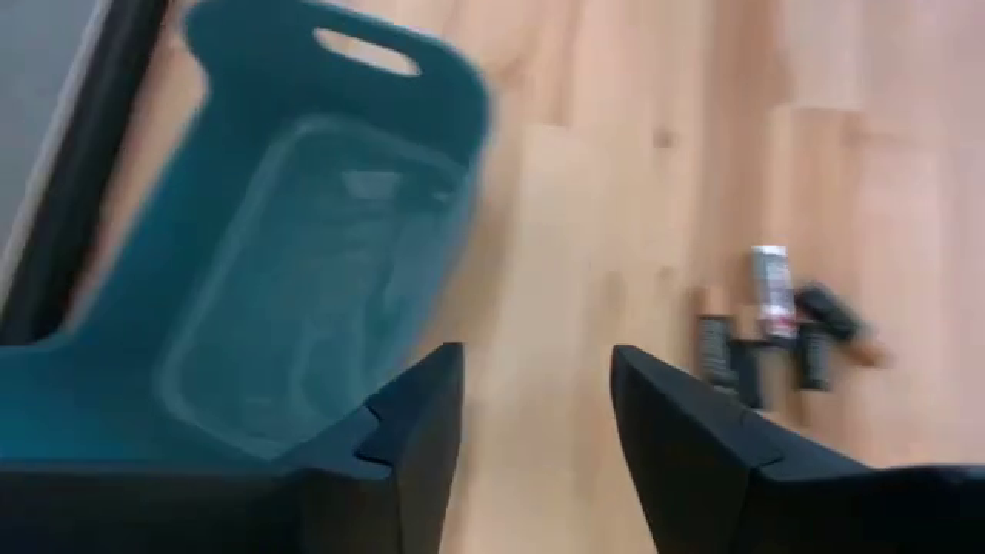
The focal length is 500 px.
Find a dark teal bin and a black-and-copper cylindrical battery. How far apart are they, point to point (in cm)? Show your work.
Dark teal bin: at (240, 340), depth: about 24.9 cm
Black-and-copper cylindrical battery: at (811, 348), depth: about 22.7 cm
Difference in the image plane: about 27.4 cm
Depth difference = 24.9 - 22.7 = 2.2 cm
Total distance = sqrt(difference in the image plane^2 + depth difference^2) = sqrt(27.4^2 + 2.2^2) = 27.5 cm
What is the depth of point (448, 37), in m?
0.286
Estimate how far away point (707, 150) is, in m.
0.263
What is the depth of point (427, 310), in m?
0.246
